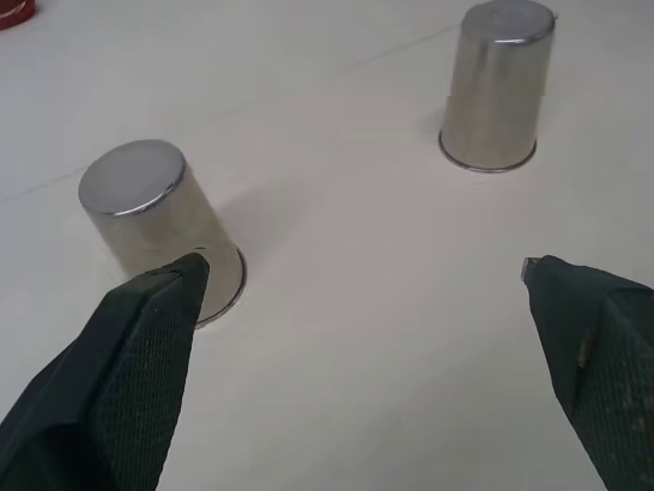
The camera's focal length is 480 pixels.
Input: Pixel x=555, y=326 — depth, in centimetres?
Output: The z-distance from the camera to pixel x=555, y=326 is 8.7 cm.
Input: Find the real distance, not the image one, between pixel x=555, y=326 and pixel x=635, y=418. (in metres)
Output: Taking depth into account, pixel x=555, y=326 and pixel x=635, y=418 are 0.023 m apart.
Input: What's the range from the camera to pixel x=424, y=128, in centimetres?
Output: From the viewpoint of this photo, pixel x=424, y=128 is 32.1 cm away.
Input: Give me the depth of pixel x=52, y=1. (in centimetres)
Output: The distance between the lens and pixel x=52, y=1 is 53.8 cm.
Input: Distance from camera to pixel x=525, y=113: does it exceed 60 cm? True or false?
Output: false
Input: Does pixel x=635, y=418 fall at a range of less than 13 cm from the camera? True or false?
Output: true
